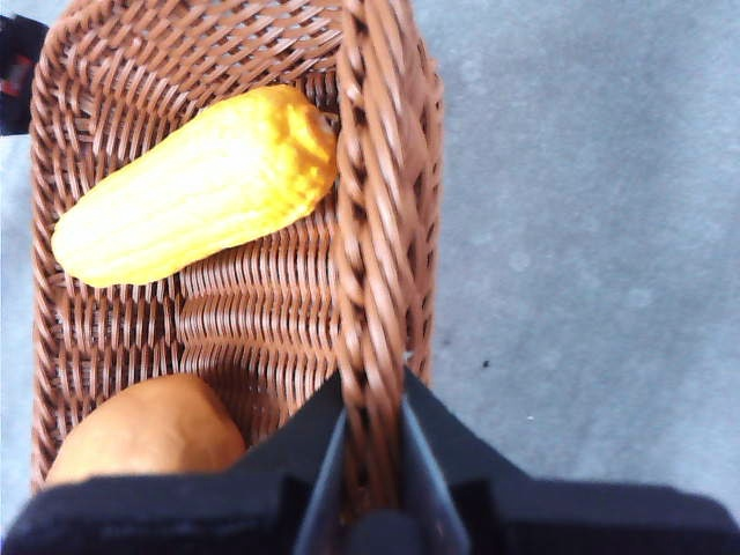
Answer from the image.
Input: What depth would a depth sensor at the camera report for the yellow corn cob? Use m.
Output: The depth is 0.150 m.
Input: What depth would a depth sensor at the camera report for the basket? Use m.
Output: The depth is 0.183 m.
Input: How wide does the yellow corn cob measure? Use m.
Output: I'd estimate 0.042 m.
